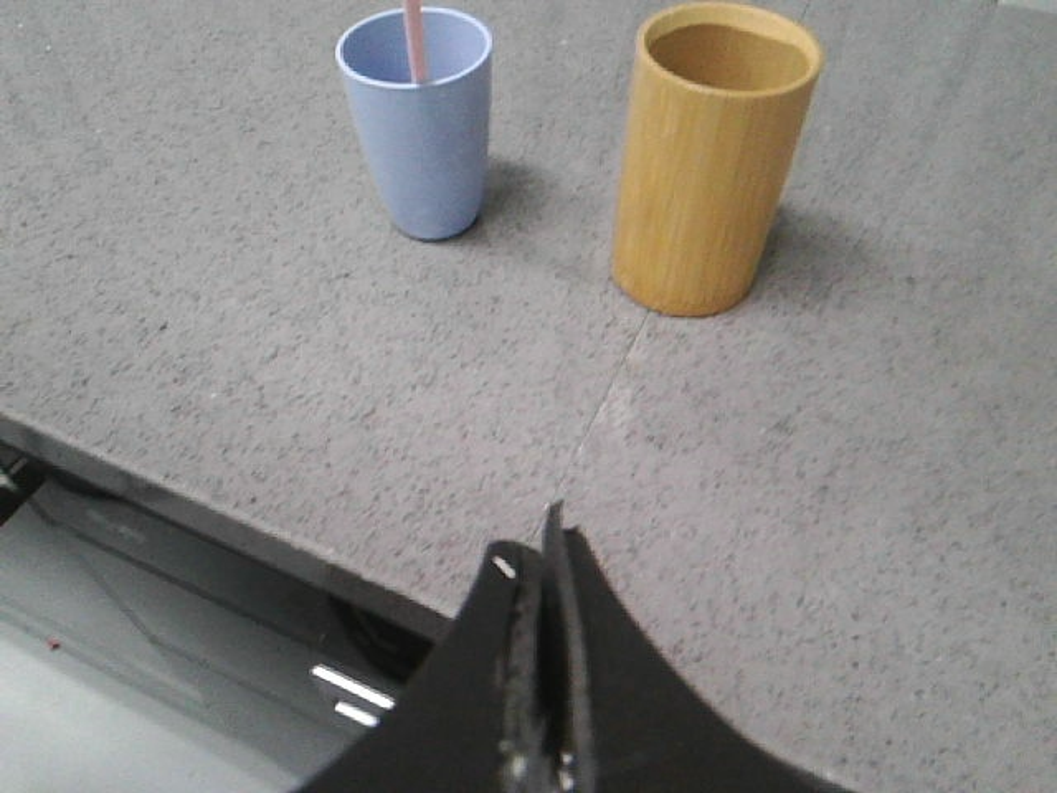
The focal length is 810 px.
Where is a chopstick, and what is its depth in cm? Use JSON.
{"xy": [415, 40], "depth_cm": 38.7}
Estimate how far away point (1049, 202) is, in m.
0.50
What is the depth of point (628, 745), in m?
0.07
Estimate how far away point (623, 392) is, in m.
0.41
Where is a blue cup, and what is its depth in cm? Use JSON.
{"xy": [417, 121], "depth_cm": 40.4}
